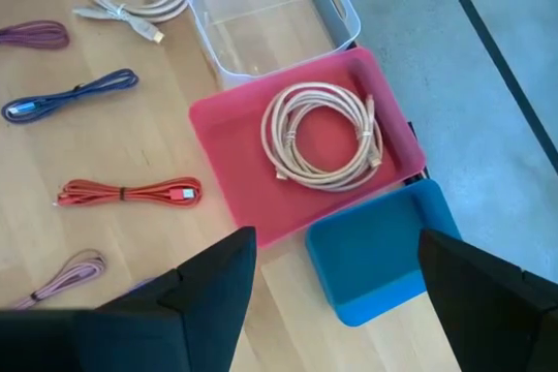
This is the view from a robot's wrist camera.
<question>With x growing to the right, is centre_x minus the blue bin @ (378, 253)'s x less than zero?</question>
<answer>Yes.</answer>
<question>If this photo were printed as a transparency, would the blue bin @ (378, 253) appear on the left or right when viewed face-down?</question>
<answer>Left.</answer>
